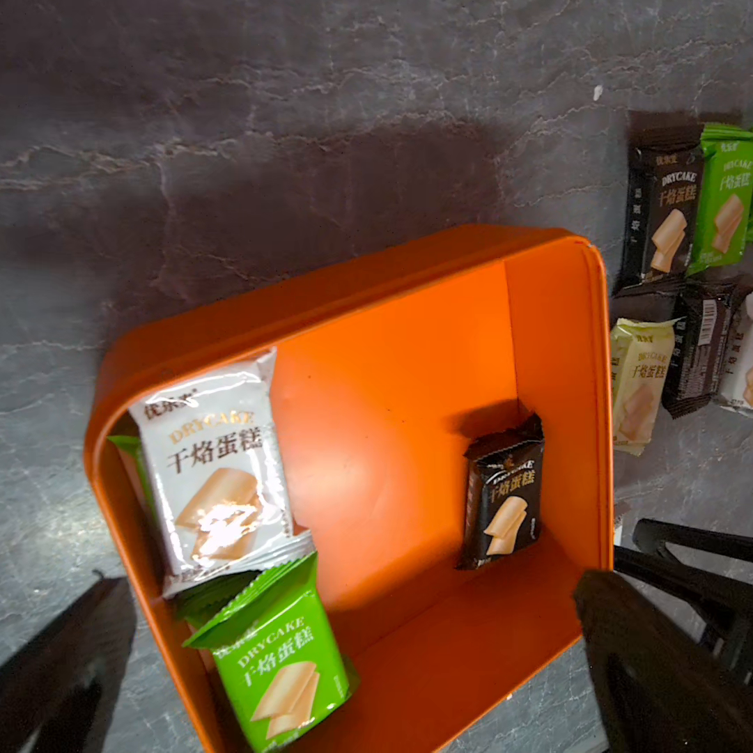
To look directly at the boxed white packet seen at <218, 475>, should a person sharing the camera's viewpoint turn left or right?
left
Of the statements the black packet seen at <503, 496> is nearer or the boxed white packet seen at <218, 475> is nearer, regarding closeness to the lens, which one is an error?
the black packet is nearer
Cropping away the upper part of the picture bit by bit, which of the green packet seen at <279, 663> or the black packet seen at <503, 496> is the last to remain?
the green packet
Would moving the gripper leftward in the image take it from the green packet seen at <279, 663> toward the black packet seen at <503, 496>?
no
A shout from the camera bounces off each object. Which of the black packet seen at <503, 496> or the boxed white packet seen at <218, 475> sends its echo back quicker?
the boxed white packet
The black packet seen at <503, 496> should sit in the middle of the final image. Adding canvas is not allowed, only trimming: which side, left or right?
left
